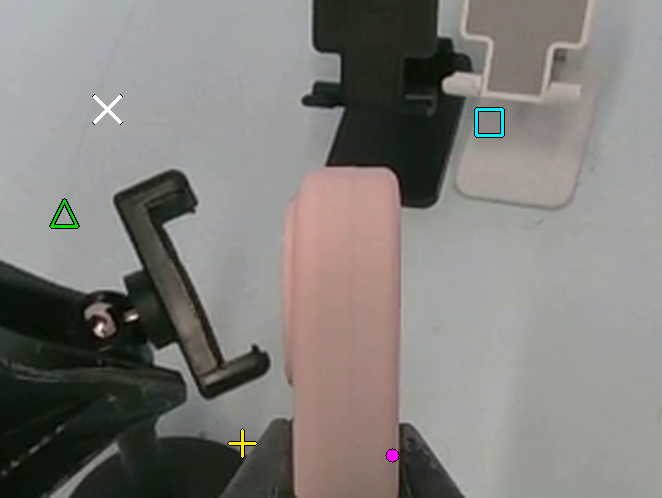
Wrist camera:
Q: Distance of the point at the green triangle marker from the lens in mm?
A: 597
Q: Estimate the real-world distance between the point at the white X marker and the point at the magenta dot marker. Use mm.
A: 571
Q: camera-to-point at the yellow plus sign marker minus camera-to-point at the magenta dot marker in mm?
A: 377
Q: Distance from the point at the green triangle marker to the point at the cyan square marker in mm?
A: 266
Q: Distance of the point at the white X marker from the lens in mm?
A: 641
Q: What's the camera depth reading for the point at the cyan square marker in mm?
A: 557
